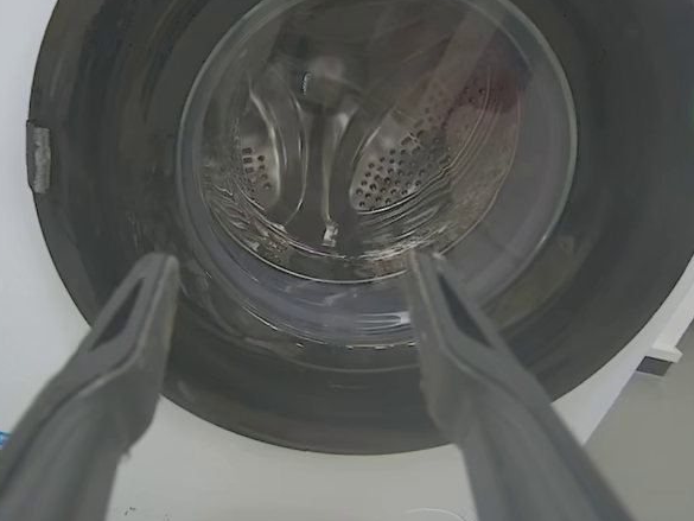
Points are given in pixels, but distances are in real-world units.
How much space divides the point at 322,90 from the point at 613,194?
23.2 cm

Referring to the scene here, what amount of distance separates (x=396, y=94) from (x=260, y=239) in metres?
0.169

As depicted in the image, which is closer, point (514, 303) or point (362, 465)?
point (514, 303)

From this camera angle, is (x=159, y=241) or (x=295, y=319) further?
(x=295, y=319)

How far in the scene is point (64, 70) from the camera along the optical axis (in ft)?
1.167

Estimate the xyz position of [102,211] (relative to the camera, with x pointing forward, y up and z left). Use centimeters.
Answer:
(41.2, 3.5, 17.8)

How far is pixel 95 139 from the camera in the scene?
38.6 cm

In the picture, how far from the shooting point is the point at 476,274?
523mm

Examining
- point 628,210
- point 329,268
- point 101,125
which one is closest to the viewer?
point 101,125

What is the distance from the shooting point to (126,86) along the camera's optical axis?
1.240 feet

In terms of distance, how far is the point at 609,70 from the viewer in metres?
0.403

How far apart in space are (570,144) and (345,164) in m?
0.174

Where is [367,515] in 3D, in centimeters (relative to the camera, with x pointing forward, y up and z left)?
(63.9, -27.1, -1.9)

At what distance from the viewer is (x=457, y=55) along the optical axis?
43.7 cm

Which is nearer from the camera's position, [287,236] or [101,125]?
[101,125]

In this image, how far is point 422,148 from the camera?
0.493 metres

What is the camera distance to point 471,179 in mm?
504

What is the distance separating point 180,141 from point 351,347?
0.230 metres

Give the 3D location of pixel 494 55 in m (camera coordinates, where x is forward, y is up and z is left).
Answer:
(0.433, 0.151, -0.107)

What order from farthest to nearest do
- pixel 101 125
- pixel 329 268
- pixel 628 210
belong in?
pixel 329 268 → pixel 628 210 → pixel 101 125

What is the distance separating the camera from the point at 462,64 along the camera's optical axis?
1.453ft

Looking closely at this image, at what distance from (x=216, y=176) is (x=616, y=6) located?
0.307 m

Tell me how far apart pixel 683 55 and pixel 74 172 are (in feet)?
1.353
